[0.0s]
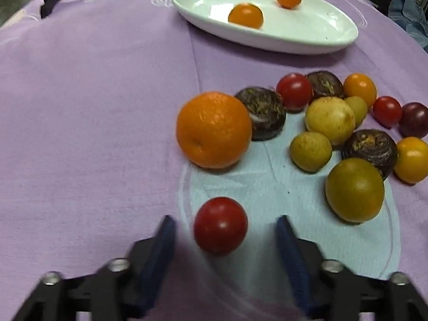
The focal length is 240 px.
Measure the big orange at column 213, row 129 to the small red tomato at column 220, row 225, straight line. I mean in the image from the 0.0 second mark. 0.049 metres.
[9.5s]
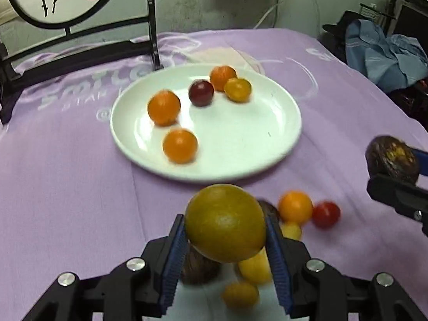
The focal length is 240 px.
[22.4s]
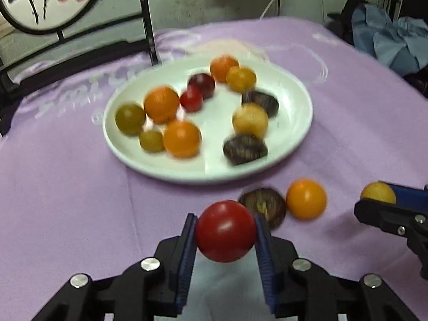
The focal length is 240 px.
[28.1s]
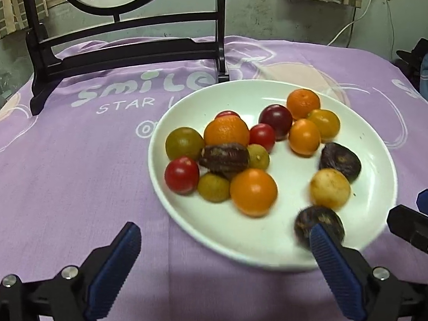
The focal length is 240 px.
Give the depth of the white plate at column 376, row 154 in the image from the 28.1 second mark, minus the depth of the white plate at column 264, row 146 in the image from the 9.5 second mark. -0.066 metres.
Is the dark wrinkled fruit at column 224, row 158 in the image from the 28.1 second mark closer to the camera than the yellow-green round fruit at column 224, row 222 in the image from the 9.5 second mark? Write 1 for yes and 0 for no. 0
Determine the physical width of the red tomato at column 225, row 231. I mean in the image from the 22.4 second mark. 0.028 metres.
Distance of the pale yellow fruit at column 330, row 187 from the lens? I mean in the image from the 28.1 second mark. 0.183 metres.
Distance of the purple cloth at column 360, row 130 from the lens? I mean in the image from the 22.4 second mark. 0.270 metres.
